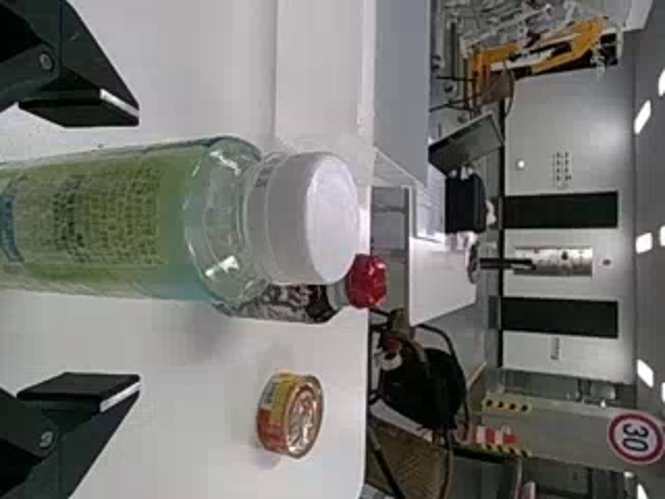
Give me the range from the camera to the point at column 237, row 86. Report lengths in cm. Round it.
39 centimeters
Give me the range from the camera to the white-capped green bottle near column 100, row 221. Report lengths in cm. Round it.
14 centimeters
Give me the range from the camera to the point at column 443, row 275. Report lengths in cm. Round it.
159 centimeters
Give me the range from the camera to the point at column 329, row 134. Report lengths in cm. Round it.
41 centimeters
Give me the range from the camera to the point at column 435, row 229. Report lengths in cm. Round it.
147 centimeters
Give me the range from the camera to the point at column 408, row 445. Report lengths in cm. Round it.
162 centimeters
